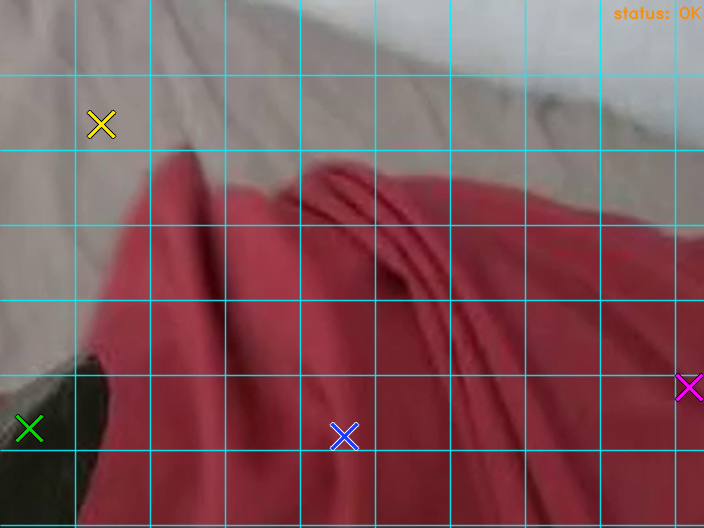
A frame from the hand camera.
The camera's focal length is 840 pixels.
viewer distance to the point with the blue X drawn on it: 252mm
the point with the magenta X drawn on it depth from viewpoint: 287mm
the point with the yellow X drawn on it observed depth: 485mm
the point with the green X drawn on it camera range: 98mm
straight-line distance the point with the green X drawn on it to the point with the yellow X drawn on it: 407mm
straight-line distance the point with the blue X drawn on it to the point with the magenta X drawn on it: 126mm
